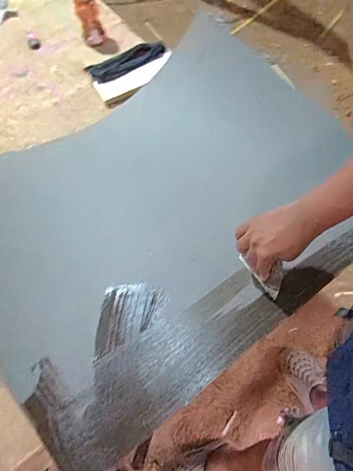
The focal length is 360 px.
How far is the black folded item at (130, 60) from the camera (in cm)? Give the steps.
Endpoints: (91, 78), (165, 45)
True size ≈ 19.9 cm
Apparent size = √((165 − 91)² + (78 − 45)²) = 81 px
Distance from the camera = focal length × true size ÷ apparent size = 360 × 19.9 ÷ 81 = 88.4 cm
